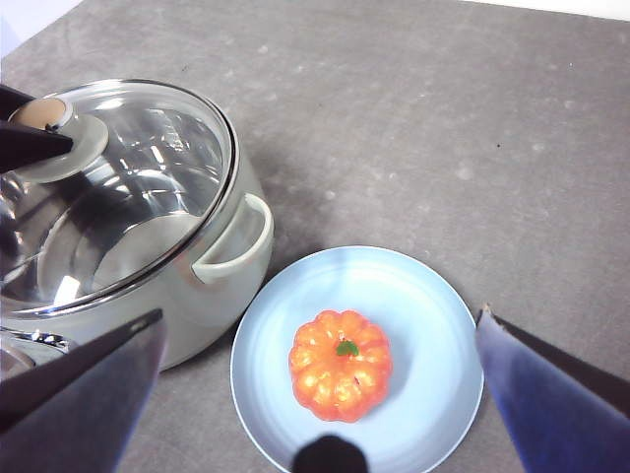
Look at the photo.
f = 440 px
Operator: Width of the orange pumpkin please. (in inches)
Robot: 2.9 inches
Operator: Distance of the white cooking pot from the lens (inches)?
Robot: 17.9 inches
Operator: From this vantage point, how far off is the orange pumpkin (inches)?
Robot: 12.3 inches
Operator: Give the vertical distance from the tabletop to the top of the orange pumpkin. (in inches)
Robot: 2.4 inches
